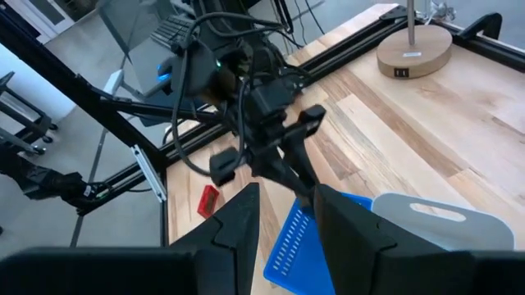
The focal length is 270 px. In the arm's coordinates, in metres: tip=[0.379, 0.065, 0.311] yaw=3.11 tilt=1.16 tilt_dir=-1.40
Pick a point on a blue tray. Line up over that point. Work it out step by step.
Blue tray: at (296, 270)
Going straight down, the gripper lands: below the picture
Gap right in the picture ≈ -0.103 m
Gap up in the picture ≈ 0.084 m
Picture right, in the arm's axes = (cos(yaw), sin(yaw)) = (cos(3.11), sin(3.11)) = (-1.000, 0.032)
Picture up, in the arm's axes = (-sin(yaw), cos(yaw)) = (-0.032, -1.000)
Move = gap right * picture right + gap up * picture up = -0.103 * (-1.000, 0.032) + 0.084 * (-0.032, -1.000) = (0.100, -0.087) m
New position = tip + move = (0.379, 0.065) + (0.100, -0.087) = (0.479, -0.022) m
Length of the move = sqrt(0.100^2 + (-0.087)^2) = 0.133 m
Lined up already (within 0.02 m)? 0.133 >= 0.02, so no
